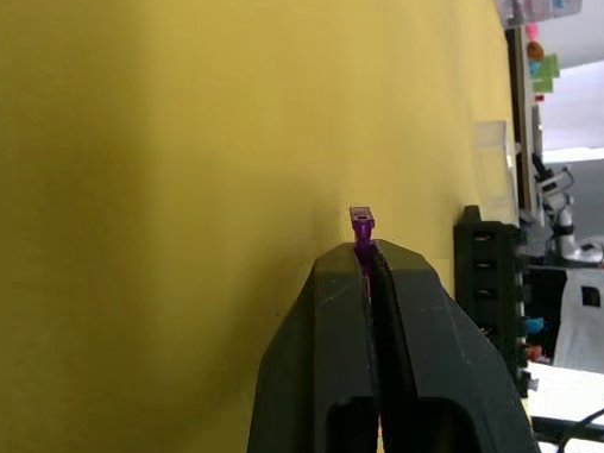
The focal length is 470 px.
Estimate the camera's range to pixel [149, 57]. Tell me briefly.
Depth: 0.072 m.

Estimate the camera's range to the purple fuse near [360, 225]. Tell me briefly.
Depth: 0.093 m.

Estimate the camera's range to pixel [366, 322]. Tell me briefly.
Depth: 0.068 m.

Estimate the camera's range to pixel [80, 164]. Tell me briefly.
Depth: 0.063 m.

